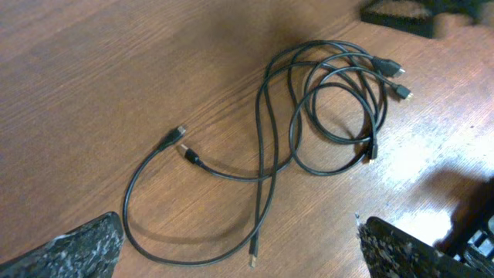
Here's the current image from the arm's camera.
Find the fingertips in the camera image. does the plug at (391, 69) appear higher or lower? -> Higher.
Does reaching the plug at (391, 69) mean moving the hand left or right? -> Right.
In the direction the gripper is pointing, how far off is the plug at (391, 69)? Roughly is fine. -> 0.32 m.
